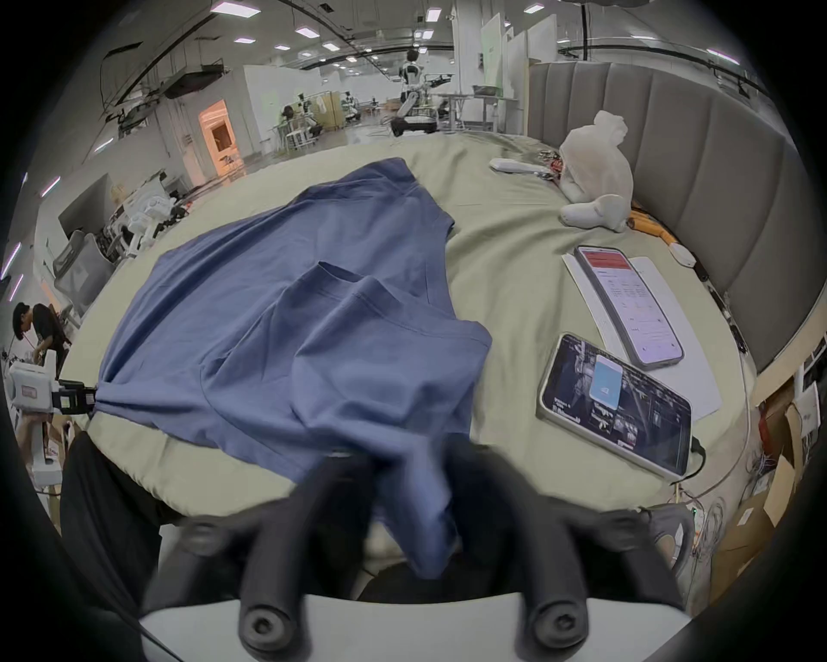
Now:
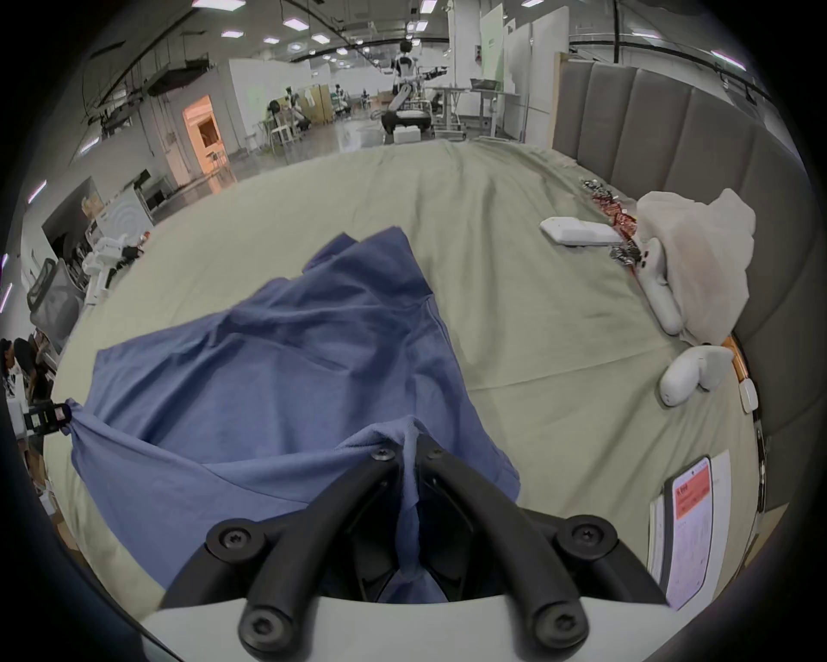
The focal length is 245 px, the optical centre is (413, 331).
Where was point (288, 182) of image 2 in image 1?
[323, 158]
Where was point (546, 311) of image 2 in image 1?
[480, 187]
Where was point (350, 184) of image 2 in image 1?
[371, 156]
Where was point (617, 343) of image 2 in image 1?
[526, 199]
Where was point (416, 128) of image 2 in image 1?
[423, 132]
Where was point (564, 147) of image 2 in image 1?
[534, 134]
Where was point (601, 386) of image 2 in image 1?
[510, 206]
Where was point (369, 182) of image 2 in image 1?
[383, 154]
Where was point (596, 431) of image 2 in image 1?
[505, 216]
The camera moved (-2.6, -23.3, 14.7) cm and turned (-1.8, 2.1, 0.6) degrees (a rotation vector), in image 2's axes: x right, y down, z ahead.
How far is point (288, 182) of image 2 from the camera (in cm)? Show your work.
In image 1: (323, 158)
Lens distortion: too large to triangulate
Depth ≈ 47.7 cm
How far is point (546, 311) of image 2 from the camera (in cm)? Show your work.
In image 1: (480, 187)
Lens distortion: too large to triangulate
Depth ≈ 20.2 cm
